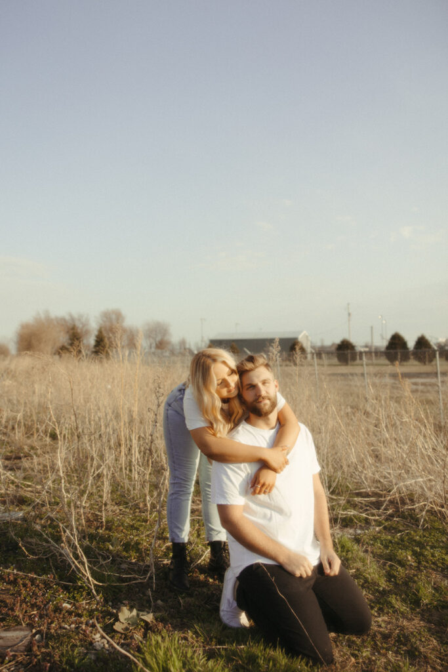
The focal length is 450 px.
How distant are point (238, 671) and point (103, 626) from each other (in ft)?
2.43

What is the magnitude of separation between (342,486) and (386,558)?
1.33 meters

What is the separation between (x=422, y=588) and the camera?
109 inches

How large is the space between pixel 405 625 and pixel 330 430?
2.74m

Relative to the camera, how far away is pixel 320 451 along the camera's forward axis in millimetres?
4852

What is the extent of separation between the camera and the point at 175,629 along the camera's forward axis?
2316 millimetres

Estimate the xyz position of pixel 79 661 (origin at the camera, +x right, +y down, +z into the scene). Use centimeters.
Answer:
(-66, 147, 203)

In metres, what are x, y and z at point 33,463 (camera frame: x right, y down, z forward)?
(-2.14, 1.43, 5.01)

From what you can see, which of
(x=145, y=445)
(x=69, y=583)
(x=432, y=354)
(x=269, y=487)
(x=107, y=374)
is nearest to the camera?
(x=269, y=487)

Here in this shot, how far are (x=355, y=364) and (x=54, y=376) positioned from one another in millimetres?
9406

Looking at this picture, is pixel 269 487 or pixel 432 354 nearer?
pixel 269 487

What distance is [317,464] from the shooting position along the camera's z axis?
8.48 feet

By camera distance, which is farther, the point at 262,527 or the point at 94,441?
the point at 94,441

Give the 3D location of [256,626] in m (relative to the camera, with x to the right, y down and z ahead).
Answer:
(0.17, 1.54, 2.37)

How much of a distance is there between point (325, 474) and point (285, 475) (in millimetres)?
2192

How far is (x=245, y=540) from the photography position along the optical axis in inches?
85.4

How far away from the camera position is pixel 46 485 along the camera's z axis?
2.89 metres

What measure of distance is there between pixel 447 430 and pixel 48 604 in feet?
14.6

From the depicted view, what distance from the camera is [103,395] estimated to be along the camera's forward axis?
573 centimetres

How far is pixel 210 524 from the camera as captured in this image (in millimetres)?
2943

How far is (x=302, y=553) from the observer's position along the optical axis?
2.28m

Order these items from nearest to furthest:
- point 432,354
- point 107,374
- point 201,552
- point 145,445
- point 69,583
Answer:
1. point 69,583
2. point 201,552
3. point 145,445
4. point 107,374
5. point 432,354
